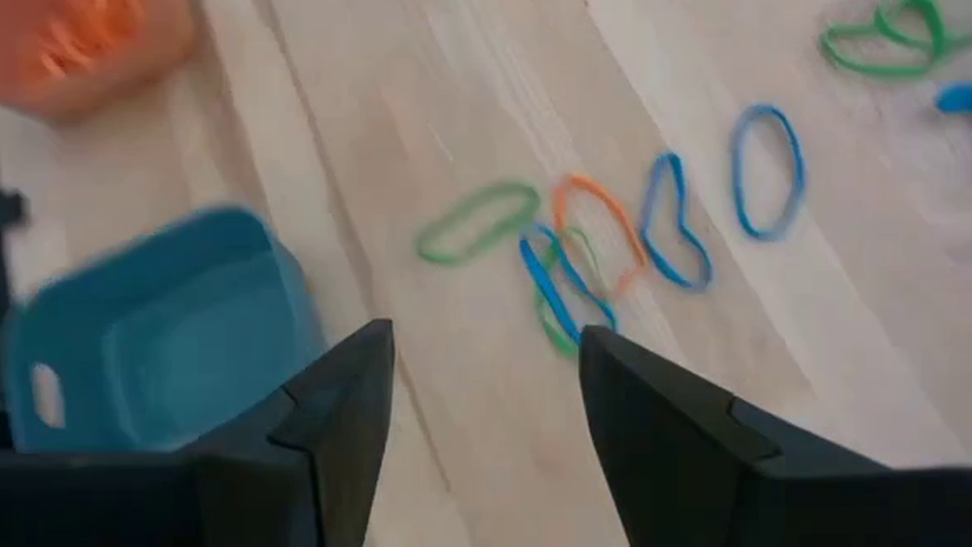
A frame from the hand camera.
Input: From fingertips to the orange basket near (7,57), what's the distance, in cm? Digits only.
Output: 45.0
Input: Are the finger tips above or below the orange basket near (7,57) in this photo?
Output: below
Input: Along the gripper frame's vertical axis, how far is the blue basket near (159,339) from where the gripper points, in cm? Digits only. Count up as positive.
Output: -11.1
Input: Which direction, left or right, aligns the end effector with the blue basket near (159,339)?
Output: left
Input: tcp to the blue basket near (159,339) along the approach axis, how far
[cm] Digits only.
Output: 19.3
